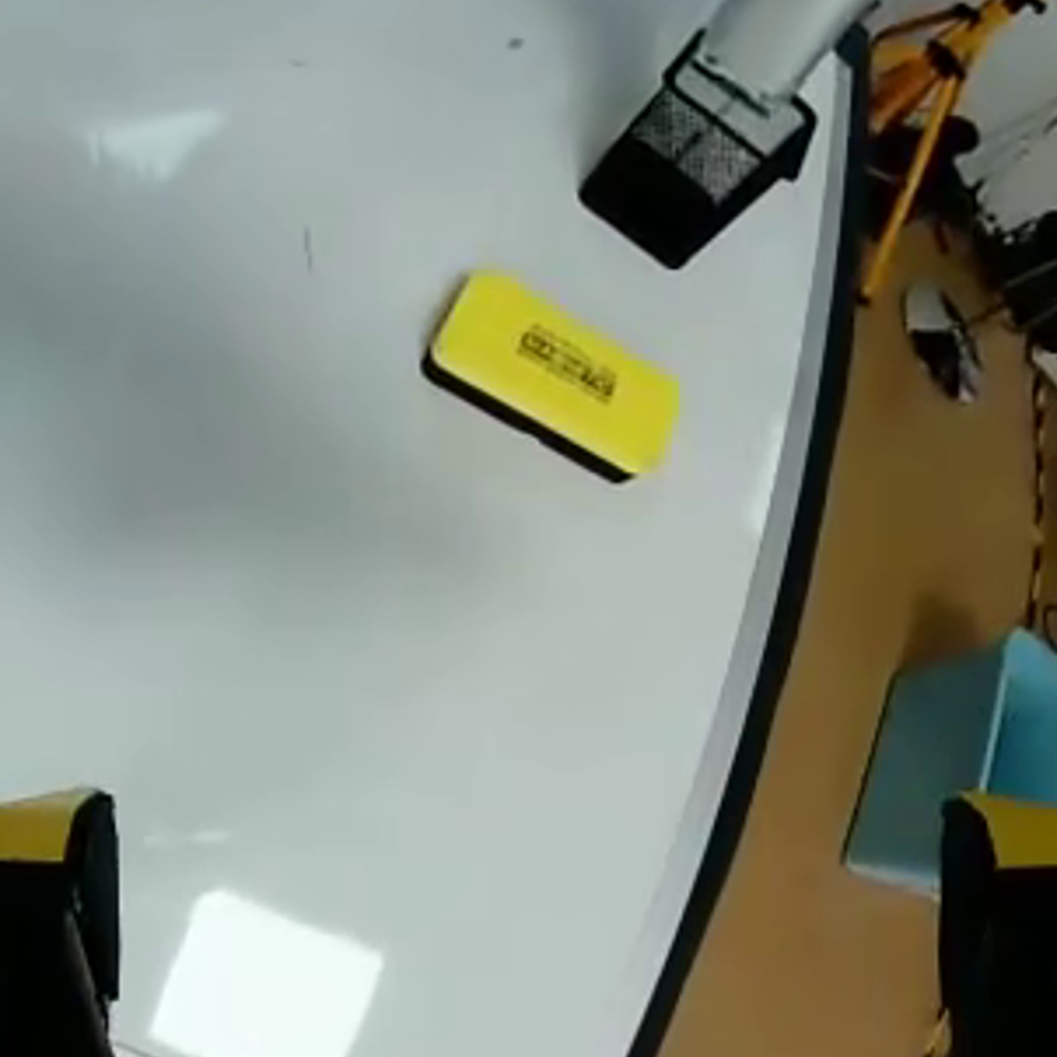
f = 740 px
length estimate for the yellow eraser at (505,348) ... 11.2 cm
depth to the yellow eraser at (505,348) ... 30.3 cm
